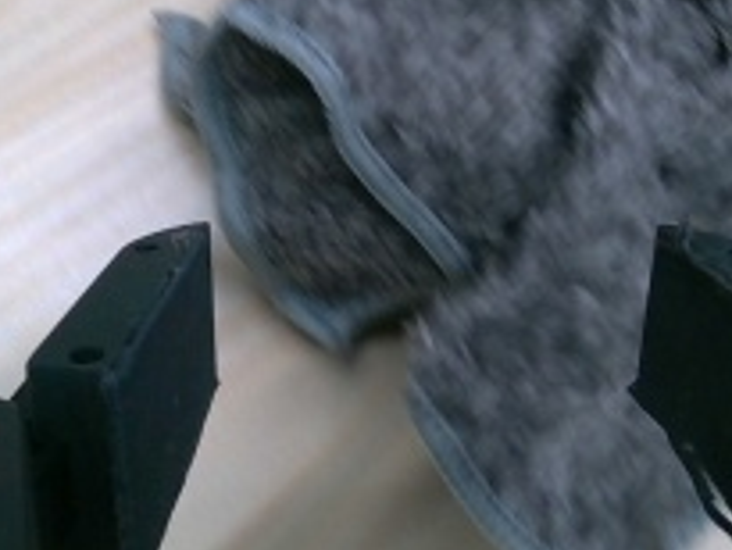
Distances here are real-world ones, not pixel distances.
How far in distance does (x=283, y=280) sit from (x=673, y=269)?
84 millimetres

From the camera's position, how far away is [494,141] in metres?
0.140

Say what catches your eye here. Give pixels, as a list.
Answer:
- cloth (608, 119)

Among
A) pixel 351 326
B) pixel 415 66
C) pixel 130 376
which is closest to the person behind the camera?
pixel 130 376

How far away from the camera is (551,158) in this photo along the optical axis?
14.2 cm

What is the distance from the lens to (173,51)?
187 mm

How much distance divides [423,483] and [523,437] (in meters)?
0.036

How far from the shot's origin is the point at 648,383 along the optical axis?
101mm

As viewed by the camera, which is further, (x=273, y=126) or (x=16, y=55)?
(x=16, y=55)

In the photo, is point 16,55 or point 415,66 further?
point 16,55

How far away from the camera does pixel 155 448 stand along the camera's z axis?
0.081m

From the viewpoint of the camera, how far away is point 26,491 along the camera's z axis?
0.202 feet

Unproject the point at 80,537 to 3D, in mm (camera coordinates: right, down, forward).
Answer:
(-27, 25, 75)

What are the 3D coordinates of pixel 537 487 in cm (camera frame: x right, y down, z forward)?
(2.7, 3.4, 12.4)

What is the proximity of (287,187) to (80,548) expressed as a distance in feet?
0.287

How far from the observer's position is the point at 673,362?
0.095 metres

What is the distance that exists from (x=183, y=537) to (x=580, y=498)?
0.070 m

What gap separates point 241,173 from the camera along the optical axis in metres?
0.153
